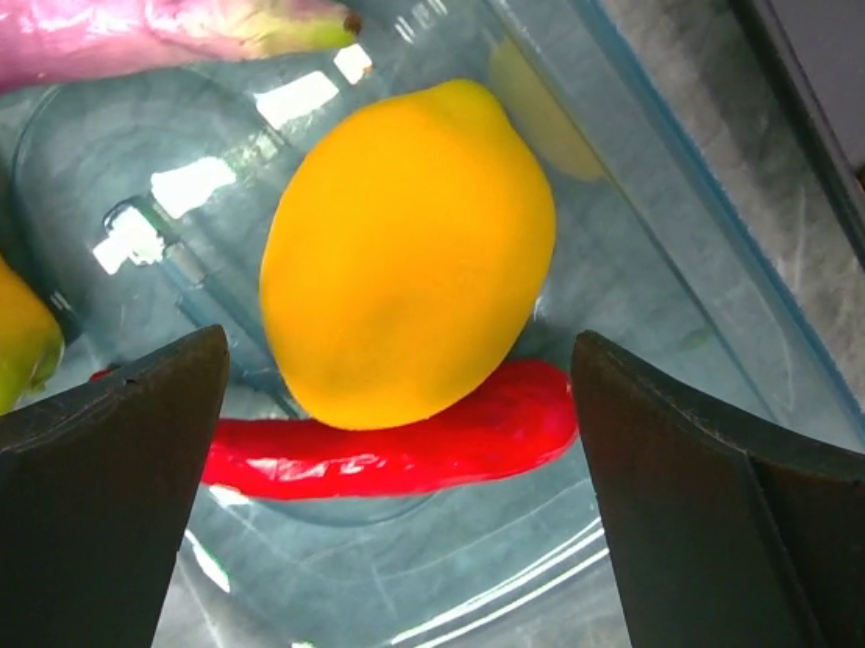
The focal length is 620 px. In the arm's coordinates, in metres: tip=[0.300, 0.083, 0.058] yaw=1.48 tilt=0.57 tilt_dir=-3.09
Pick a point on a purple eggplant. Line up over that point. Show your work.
Purple eggplant: pixel (14, 3)
Where the gripper would land: (394, 346)
Gap right in the picture ≈ -0.087 m
Gap up in the picture ≈ 0.078 m
Picture right, in the arm's axes = (cos(yaw), sin(yaw)) = (cos(1.48), sin(1.48)) = (0.091, 0.996)
Picture up, in the arm's axes = (-sin(yaw), cos(yaw)) = (-0.996, 0.091)
Move = gap right × picture right + gap up × picture up = -0.087 × (0.091, 0.996) + 0.078 × (-0.996, 0.091) = (-0.086, -0.080) m
New position = tip + move = (0.300, 0.083) + (-0.086, -0.080) = (0.214, 0.003) m
Length of the move = √((-0.086)² + (-0.080)²) = 0.117 m
Lined up before moving (within 0.02 m)? 0.117 ≥ 0.02, so no
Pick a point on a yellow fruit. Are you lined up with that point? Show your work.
Yellow fruit: pixel (409, 249)
Where the gripper would land: (394, 346)
Gap right in the picture ≈ 0.005 m
Gap up in the picture ≈ 0.026 m
Picture right, in the arm's axes = (cos(yaw), sin(yaw)) = (cos(1.48), sin(1.48)) = (0.091, 0.996)
Picture up, in the arm's axes = (-sin(yaw), cos(yaw)) = (-0.996, 0.091)
Move = gap right × picture right + gap up × picture up = 0.005 × (0.091, 0.996) + 0.026 × (-0.996, 0.091) = (-0.025, 0.007) m
New position = tip + move = (0.300, 0.083) + (-0.025, 0.007) = (0.275, 0.090) m
Length of the move = √((-0.025)² + 0.007²) = 0.026 m
Lined up (within 0.02 m)? 0.026 ≥ 0.02, so no
